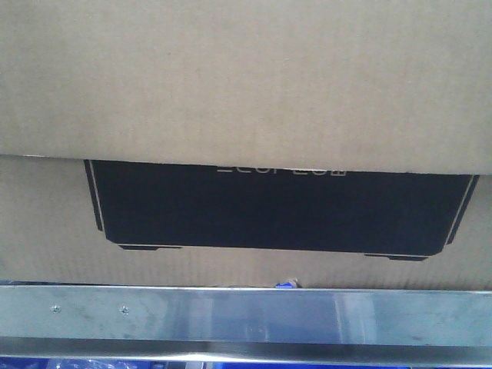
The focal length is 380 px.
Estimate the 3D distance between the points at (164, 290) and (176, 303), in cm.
1.6
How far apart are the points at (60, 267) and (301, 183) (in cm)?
19.5
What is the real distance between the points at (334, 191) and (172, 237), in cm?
11.9
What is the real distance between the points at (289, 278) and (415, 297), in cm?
9.9
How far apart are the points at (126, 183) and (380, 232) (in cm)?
18.0
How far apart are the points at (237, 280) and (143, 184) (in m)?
0.11
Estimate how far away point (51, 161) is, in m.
0.24
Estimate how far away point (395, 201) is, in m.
0.26
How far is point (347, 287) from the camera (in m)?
0.30
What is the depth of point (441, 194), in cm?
25.3
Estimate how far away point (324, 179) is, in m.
0.25
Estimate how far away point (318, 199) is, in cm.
25.6
